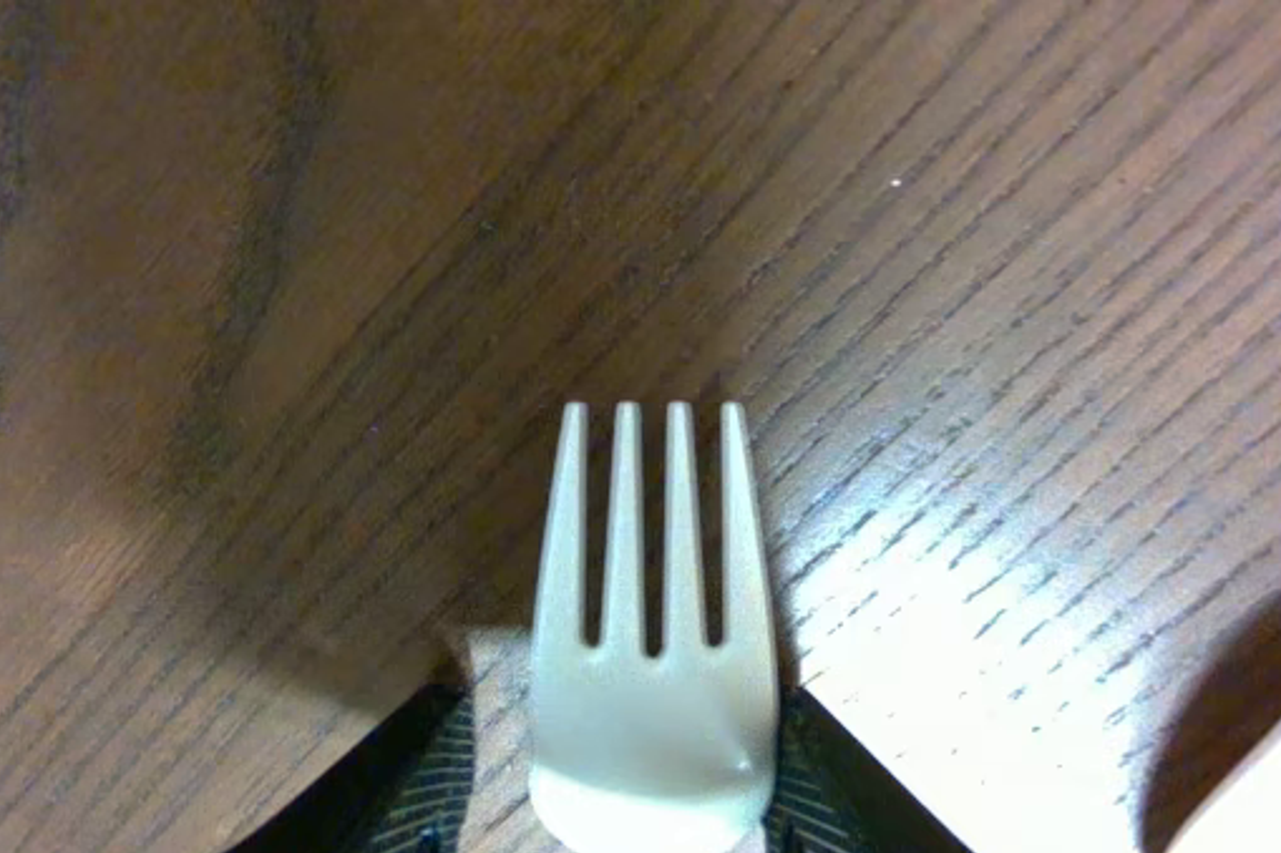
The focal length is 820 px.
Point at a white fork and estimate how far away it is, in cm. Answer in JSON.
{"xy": [650, 725], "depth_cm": 8.5}
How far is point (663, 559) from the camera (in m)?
0.086
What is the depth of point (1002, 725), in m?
0.095
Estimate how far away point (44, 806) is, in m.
0.102
